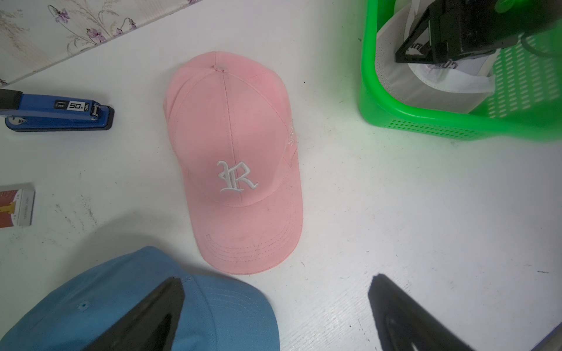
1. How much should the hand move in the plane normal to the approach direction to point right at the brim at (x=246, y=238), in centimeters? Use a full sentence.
The sideways and vertical offset from the gripper's axis to the brim at (x=246, y=238) is 3.8 cm to the left and 8.9 cm down.
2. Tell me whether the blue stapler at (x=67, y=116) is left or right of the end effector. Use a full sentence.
The lateral correction needed for the blue stapler at (x=67, y=116) is to the left.
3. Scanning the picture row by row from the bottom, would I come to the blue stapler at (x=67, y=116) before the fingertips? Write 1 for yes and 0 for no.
0.
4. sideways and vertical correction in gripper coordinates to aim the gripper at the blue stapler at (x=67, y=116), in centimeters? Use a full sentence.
To center the blue stapler at (x=67, y=116) on the tool axis, the gripper moves 29.7 cm to the left and 3.0 cm up.
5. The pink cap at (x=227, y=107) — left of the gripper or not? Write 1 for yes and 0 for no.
1
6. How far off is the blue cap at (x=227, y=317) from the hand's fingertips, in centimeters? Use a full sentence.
The Euclidean distance from the gripper fingertips to the blue cap at (x=227, y=317) is 18.2 cm.
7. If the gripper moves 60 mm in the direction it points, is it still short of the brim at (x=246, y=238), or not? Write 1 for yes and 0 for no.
1
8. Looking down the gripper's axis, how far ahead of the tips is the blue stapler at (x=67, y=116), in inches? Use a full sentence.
The approach-axis offset between the TCP and the blue stapler at (x=67, y=116) is 8.7 in.
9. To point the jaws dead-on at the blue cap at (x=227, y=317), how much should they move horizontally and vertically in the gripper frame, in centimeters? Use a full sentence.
To line the gripper up with the blue cap at (x=227, y=317) in its own frame, it should move 5.9 cm to the left and 15.6 cm down.
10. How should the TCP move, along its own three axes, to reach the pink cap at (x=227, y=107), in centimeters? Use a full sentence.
Using the gripper's own axes, the move from the fingertips to the pink cap at (x=227, y=107) is 5.1 cm to the left, 5.3 cm up and 14.5 cm forward.
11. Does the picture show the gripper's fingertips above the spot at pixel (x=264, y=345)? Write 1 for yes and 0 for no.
1.
